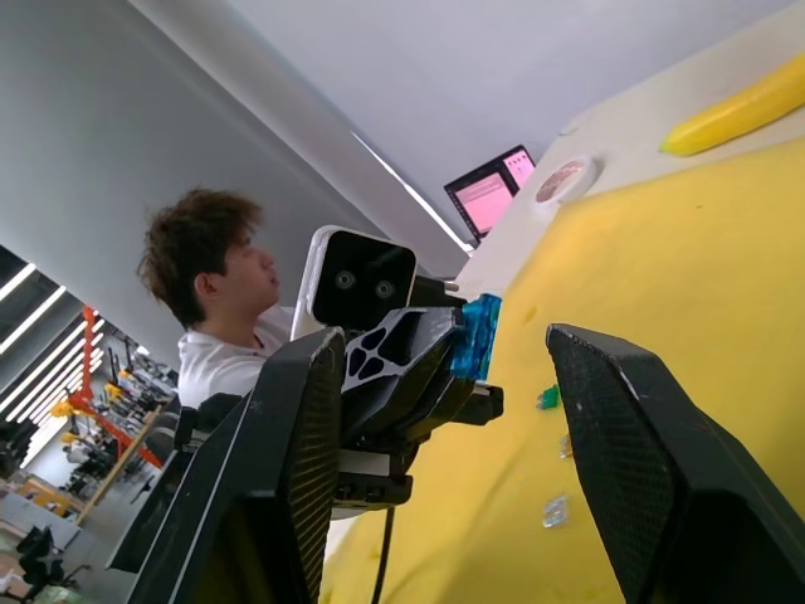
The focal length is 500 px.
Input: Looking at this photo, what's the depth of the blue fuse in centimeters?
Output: 11.6 centimeters.
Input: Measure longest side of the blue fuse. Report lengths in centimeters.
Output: 2.0 centimeters.
